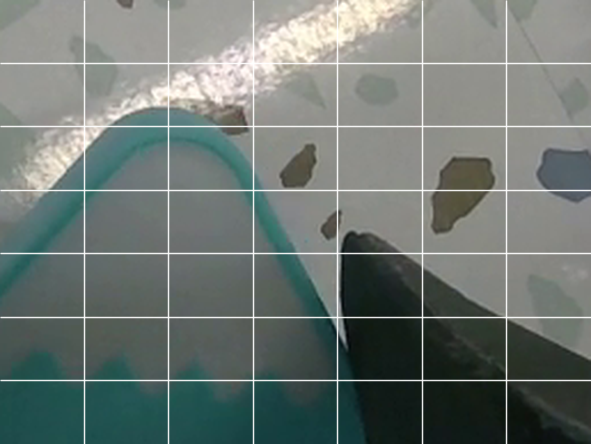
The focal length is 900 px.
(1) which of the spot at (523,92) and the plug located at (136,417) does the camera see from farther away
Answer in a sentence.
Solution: I think the spot at (523,92).
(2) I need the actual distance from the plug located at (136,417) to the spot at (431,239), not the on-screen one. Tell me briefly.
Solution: 7.4 cm
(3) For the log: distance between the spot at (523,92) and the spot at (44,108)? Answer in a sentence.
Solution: That's roughly 10.5 cm.
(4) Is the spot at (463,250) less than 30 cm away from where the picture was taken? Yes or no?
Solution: Yes
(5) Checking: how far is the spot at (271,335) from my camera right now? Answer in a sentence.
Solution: That's 17.9 cm.
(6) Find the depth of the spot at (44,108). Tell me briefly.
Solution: Close to 18.0 cm.
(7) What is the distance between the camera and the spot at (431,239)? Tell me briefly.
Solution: Somewhere near 19.8 cm.
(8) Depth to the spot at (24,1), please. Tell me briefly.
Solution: Around 17.9 cm.
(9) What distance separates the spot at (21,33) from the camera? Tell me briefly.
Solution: About 17.9 cm from the camera.
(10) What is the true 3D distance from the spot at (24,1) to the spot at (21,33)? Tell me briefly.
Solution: Approximately 0.7 cm.
